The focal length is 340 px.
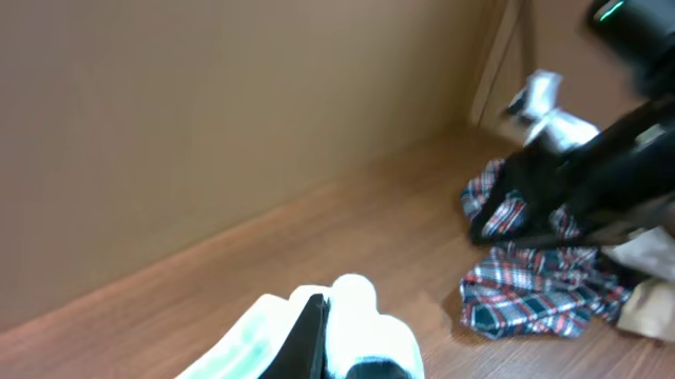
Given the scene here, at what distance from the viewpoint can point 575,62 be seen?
63.7 centimetres

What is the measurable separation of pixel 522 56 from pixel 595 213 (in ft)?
1.992

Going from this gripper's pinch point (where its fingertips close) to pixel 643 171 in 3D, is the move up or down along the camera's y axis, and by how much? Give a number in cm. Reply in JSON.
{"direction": "up", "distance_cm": 4.6}

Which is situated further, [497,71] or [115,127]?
[497,71]

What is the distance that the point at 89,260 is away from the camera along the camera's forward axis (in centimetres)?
46.2

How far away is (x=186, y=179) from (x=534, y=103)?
434 mm

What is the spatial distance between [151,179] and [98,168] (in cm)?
6.2

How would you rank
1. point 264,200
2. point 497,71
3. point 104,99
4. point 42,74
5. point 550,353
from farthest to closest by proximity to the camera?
point 497,71 → point 264,200 → point 550,353 → point 104,99 → point 42,74

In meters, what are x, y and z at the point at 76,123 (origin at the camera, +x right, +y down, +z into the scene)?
(-0.285, -0.073, 0.368)

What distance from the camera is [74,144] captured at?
0.377 metres

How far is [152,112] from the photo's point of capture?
410 mm

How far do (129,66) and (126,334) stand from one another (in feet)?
1.091

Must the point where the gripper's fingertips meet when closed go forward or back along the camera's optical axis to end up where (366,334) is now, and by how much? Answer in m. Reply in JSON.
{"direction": "back", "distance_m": 0.026}

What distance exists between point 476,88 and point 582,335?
0.581 metres

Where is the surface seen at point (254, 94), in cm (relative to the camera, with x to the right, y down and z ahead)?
(-11.8, -13.5, 47.8)

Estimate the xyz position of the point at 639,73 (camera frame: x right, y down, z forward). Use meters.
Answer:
(0.191, -0.075, 0.215)

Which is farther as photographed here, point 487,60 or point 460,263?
point 487,60

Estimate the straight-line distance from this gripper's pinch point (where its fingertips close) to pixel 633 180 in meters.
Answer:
0.223

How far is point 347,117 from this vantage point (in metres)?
0.614

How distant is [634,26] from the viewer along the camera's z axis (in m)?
0.208

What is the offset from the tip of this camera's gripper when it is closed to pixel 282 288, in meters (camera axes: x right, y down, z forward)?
(-0.081, 0.108, 0.396)

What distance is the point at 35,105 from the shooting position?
0.338 meters

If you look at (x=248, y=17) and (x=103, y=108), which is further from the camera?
(x=248, y=17)

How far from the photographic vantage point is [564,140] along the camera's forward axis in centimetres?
25.5

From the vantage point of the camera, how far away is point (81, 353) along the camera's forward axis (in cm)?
42.0

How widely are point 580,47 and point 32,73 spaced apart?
808mm

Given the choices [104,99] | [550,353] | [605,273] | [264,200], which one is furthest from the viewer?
[264,200]
